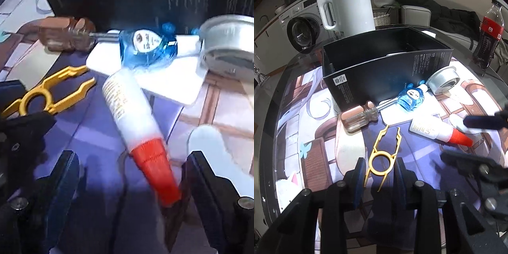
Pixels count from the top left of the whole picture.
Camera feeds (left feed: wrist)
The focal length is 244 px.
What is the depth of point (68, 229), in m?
0.13
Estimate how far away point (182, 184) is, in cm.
13.3
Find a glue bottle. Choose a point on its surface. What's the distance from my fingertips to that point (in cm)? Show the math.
Where the fingertips would meet: at (134, 163), depth ≈ 12.9 cm
Glue bottle: at (132, 114), depth ≈ 13.4 cm
Forward = object depth − fingertip depth = 13.4 − 12.9 = 0.5 cm
Right of the fingertips ≈ -0.1 cm
Down from the fingertips ≈ -2.7 cm
Total distance = √(forward² + right² + down²) = √(0.5² + (-0.1)² + (-2.7)²) = 2.7 cm
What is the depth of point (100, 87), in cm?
17.3
